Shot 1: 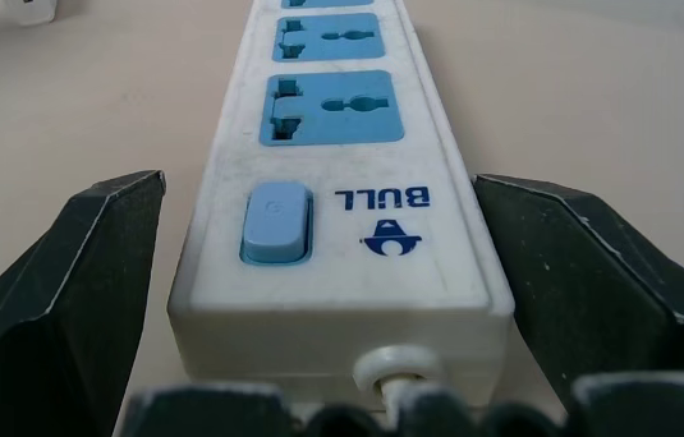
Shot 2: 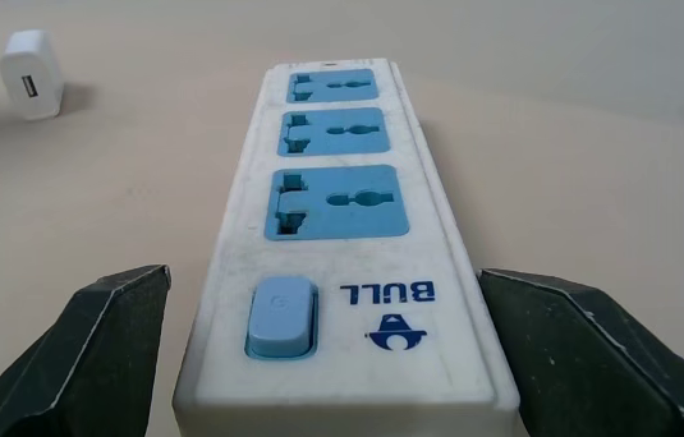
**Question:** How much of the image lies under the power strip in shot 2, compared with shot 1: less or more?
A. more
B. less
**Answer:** B. less

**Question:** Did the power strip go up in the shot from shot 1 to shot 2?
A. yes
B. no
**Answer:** B. no

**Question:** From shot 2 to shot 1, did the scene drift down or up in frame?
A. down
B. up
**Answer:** B. up

